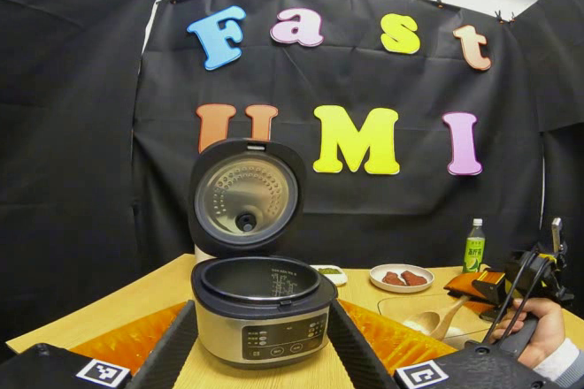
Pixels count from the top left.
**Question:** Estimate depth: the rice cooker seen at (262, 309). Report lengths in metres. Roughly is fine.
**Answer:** Approx. 0.32 m.

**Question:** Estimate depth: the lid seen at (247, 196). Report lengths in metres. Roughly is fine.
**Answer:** Approx. 0.51 m.

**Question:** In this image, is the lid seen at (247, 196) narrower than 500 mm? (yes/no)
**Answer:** Yes.

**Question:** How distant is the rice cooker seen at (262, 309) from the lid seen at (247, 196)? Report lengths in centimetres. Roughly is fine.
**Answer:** Approx. 25 cm.

